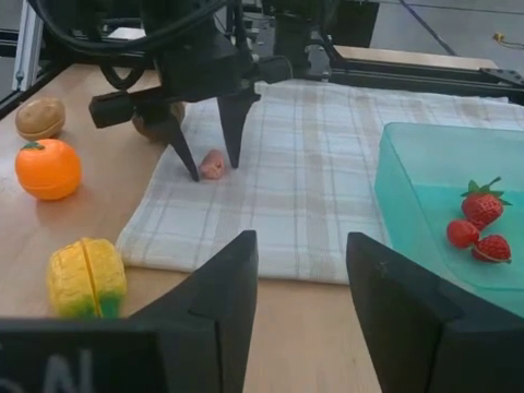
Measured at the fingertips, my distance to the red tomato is 9.8 in.
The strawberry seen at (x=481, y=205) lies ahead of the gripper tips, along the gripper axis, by 7.8 in.
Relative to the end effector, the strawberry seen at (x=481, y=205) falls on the right.
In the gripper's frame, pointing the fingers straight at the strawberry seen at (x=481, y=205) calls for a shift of 7.2 in to the right and 2.6 in down.
